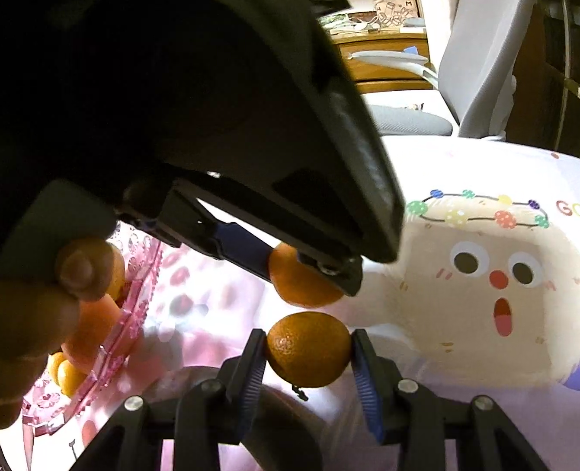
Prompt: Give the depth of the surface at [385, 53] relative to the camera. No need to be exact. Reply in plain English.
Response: From where the picture was taken, the surface at [385, 53] is about 0.63 m away.

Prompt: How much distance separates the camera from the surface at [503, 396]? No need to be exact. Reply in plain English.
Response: The surface at [503, 396] has a depth from the camera of 0.09 m.

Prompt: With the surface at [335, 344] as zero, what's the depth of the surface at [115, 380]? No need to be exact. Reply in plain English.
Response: The extra depth of the surface at [115, 380] over the surface at [335, 344] is 0.08 m.

